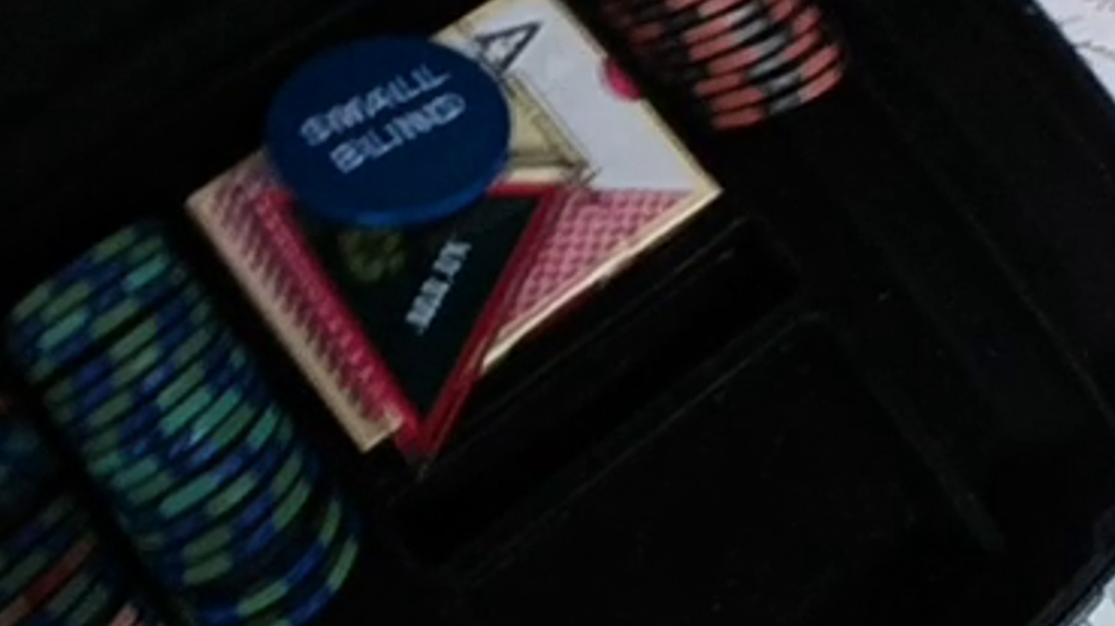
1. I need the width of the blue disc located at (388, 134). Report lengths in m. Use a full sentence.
The width of the blue disc located at (388, 134) is 0.047 m.
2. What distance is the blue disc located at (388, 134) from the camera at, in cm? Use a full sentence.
The z-distance from the camera to the blue disc located at (388, 134) is 19.1 cm.
